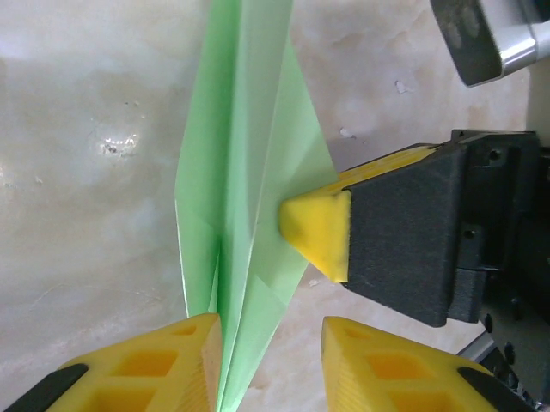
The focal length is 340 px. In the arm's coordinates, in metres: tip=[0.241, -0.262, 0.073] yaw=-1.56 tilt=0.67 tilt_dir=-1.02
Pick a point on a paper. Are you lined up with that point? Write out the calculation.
Paper: at (256, 136)
Going straight down, the gripper lands at: (199, 279)
Gap right in the picture ≈ 0.021 m
Gap up in the picture ≈ 0.057 m
Picture right, in the arm's axes = (cos(yaw), sin(yaw)) = (cos(-1.56), sin(-1.56)) = (0.011, -1.000)
Picture up, in the arm's axes = (-sin(yaw), cos(yaw)) = (1.000, 0.011)
Move = gap right · picture right + gap up · picture up = 0.021 · (0.011, -1.000) + 0.057 · (1.000, 0.011) = (0.057, -0.020) m
New position = tip + move = (0.241, -0.262) + (0.057, -0.020) = (0.298, -0.282) m
Distance to move = √(0.057² + (-0.020)²) = 0.060 m
Lined up (within 0.02 m)? 0.060 ≥ 0.02, so no
